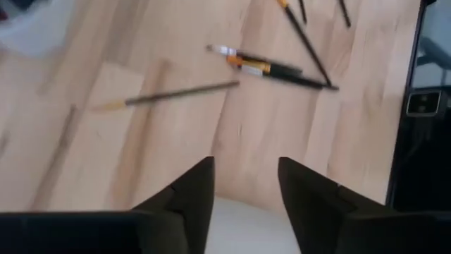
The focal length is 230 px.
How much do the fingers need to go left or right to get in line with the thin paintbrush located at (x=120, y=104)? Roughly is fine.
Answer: left: 12 cm
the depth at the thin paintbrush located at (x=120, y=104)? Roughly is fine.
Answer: 23 cm
